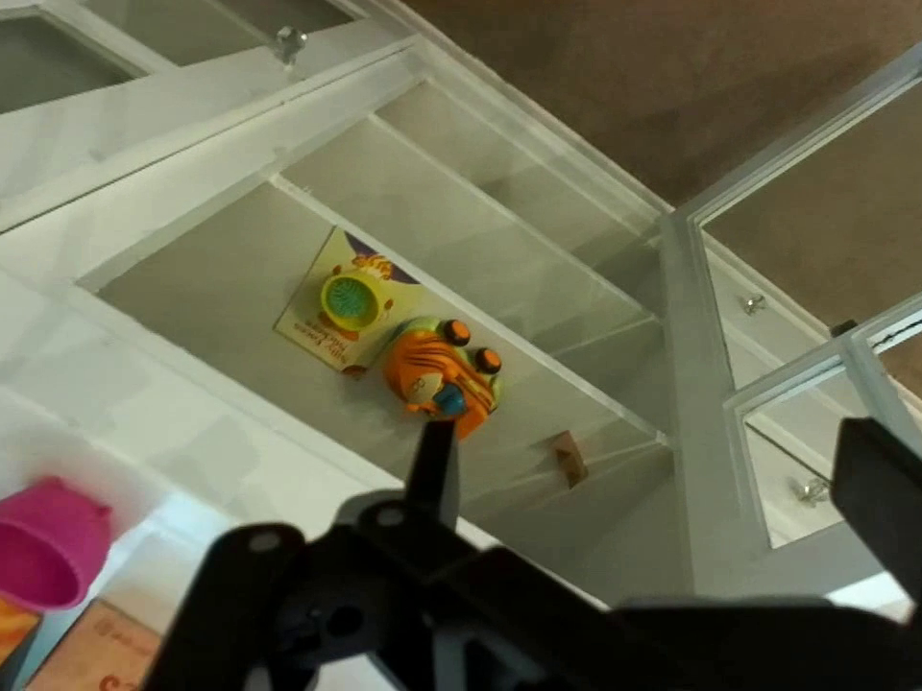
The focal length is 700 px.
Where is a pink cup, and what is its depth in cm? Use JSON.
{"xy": [20, 543], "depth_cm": 32.8}
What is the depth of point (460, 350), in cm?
67.6
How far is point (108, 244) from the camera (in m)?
0.424
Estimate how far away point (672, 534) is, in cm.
68.1
